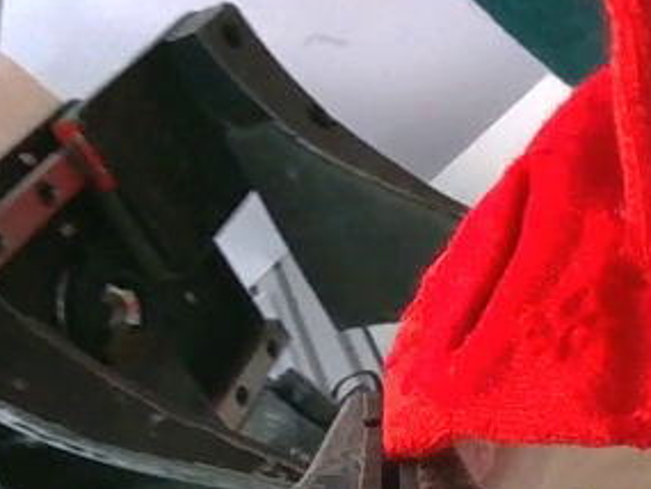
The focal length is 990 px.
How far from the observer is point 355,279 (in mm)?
286

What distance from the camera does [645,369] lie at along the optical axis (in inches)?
3.92

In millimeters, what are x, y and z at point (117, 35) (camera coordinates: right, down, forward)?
(-149, -151, 742)

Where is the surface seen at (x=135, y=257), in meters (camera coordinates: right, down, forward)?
(-0.049, 0.004, 0.263)

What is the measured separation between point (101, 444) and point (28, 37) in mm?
595

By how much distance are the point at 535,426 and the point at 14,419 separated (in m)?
0.119

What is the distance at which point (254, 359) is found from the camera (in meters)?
0.284

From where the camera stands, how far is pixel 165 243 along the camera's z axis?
26.0 cm

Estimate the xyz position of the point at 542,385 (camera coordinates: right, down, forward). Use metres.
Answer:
(0.023, 0.015, 0.103)

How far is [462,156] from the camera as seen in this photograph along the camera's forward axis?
76.5 centimetres

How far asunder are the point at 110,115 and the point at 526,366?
0.174 m

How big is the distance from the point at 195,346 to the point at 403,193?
71 mm

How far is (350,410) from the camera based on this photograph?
13.4 centimetres

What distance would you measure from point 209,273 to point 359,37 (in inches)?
20.55

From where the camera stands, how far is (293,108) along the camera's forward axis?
0.273 m

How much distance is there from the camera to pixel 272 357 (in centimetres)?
29.2

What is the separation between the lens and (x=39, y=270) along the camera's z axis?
239mm
